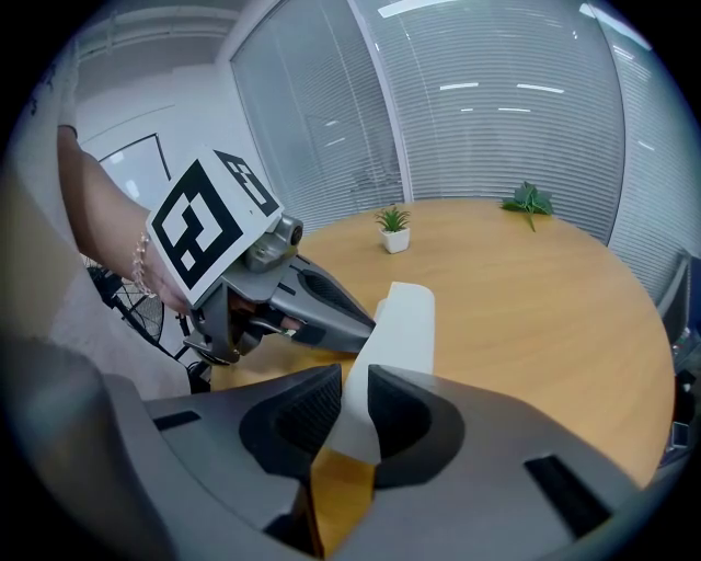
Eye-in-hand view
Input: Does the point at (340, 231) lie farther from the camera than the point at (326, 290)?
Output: yep
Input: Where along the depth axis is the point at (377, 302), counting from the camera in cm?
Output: ~24.1 centimetres
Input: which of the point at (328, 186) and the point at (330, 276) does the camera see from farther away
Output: the point at (328, 186)
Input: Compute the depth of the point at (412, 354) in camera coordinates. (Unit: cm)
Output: ~13.8 centimetres
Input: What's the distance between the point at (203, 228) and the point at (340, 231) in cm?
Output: ~55.0 centimetres
